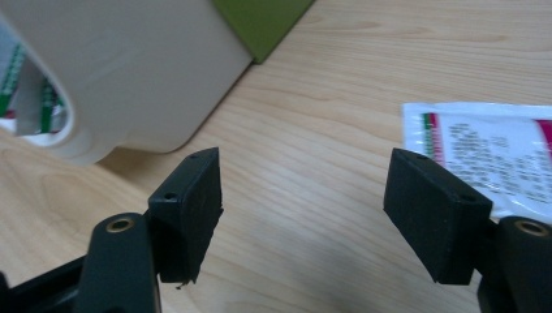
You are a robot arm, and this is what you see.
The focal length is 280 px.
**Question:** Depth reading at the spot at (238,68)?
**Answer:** From the viewpoint of this photo, the spot at (238,68) is 202mm away.

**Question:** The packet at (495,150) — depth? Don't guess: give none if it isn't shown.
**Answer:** In this image, the depth of the packet at (495,150) is roughly 132mm.

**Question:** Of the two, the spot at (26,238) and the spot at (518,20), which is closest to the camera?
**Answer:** Looking at the spot at (26,238) and the spot at (518,20), what sits nearer the lens is the spot at (26,238).

